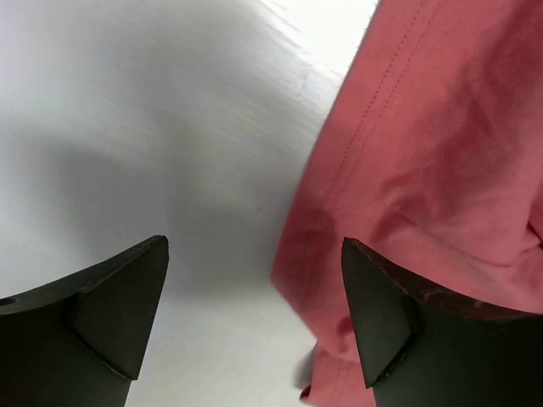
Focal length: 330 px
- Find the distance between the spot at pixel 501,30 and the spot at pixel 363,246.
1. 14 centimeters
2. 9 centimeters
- 2.
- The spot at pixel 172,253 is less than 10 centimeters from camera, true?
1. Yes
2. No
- 2.
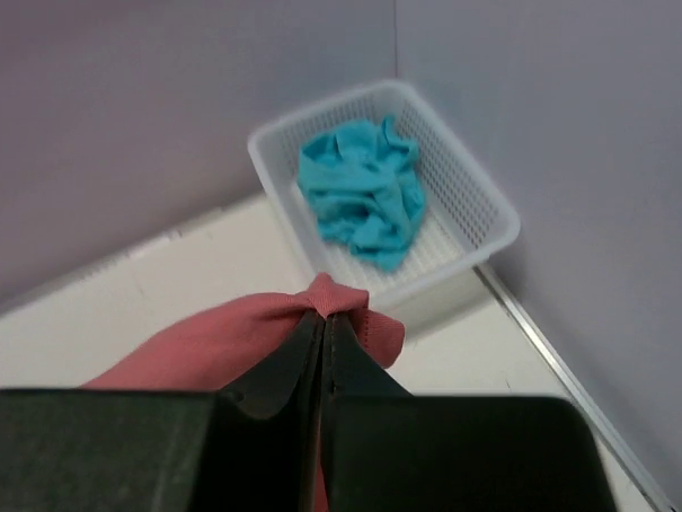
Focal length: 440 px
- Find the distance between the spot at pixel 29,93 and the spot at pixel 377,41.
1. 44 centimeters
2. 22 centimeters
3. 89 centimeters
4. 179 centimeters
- 1.
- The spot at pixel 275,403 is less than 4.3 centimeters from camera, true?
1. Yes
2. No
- 2.
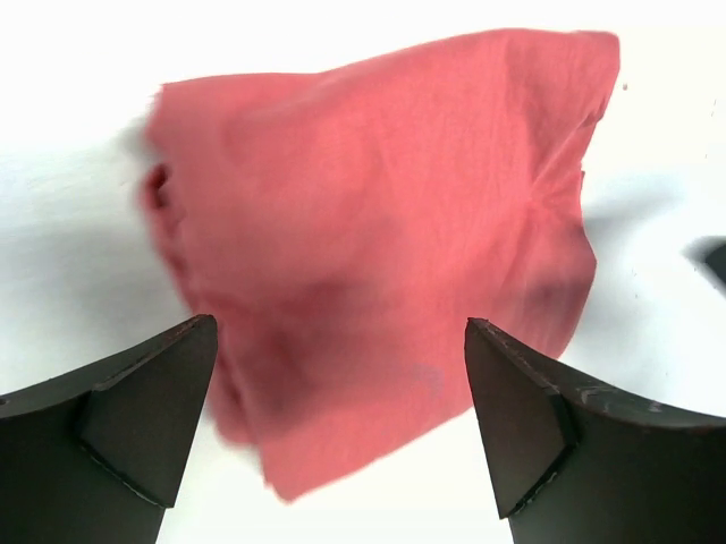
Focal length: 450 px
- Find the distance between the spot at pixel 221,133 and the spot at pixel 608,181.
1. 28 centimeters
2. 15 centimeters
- 1.
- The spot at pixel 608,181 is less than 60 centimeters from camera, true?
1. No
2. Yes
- 2.
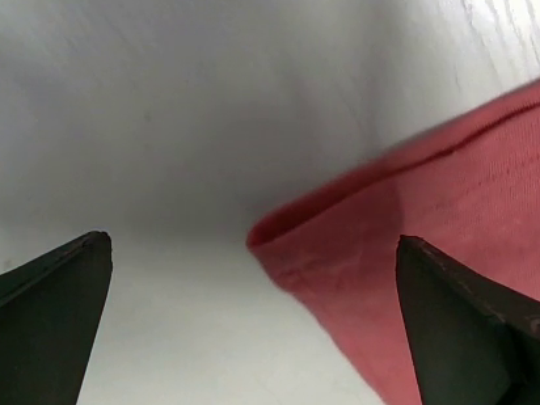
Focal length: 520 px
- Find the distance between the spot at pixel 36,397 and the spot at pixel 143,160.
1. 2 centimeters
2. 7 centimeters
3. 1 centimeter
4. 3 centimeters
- 2.
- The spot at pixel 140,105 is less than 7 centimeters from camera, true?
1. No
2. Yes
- 1.
